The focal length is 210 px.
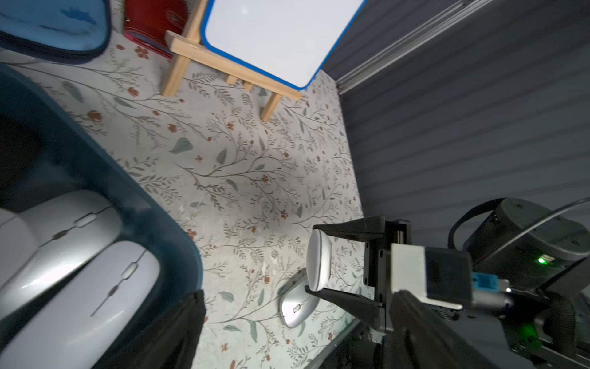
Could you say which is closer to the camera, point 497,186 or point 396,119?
point 497,186

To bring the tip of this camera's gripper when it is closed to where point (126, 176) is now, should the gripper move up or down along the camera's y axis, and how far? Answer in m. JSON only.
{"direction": "up", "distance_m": 0.057}

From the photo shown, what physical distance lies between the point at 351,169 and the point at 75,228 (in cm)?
64.4

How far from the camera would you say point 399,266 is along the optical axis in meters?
0.143

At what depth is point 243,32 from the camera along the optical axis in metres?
0.264

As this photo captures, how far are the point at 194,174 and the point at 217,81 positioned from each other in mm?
170

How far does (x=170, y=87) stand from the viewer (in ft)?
0.903

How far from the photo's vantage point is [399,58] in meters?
0.713

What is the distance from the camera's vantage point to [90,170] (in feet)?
0.610

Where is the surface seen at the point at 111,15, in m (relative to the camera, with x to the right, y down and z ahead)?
(-0.226, -0.195, 0.255)

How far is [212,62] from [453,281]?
0.309m

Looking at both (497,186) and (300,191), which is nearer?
(300,191)

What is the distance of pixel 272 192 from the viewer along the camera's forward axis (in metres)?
0.394

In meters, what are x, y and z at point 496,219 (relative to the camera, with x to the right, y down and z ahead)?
(0.179, 0.029, 0.183)

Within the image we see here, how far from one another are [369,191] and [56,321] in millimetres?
755

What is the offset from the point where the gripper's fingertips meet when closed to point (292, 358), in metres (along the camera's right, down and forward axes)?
(-0.004, 0.215, 0.243)

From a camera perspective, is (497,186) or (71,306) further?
(497,186)

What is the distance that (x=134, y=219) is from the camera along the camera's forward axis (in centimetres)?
21.1

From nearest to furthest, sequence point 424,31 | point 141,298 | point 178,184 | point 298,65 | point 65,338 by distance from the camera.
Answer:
point 65,338 < point 141,298 < point 178,184 < point 298,65 < point 424,31

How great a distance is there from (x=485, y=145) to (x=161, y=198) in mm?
752

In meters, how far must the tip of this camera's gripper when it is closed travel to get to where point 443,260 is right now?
0.104

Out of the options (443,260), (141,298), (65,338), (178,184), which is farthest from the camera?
(178,184)

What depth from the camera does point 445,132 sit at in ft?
2.023

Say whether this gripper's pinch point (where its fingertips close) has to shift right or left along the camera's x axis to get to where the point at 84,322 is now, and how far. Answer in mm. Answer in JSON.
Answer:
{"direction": "left", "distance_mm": 167}

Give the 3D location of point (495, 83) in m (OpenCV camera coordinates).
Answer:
(0.537, -0.251, 0.552)

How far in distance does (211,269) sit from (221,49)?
0.270 meters

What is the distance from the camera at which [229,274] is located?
29.4cm
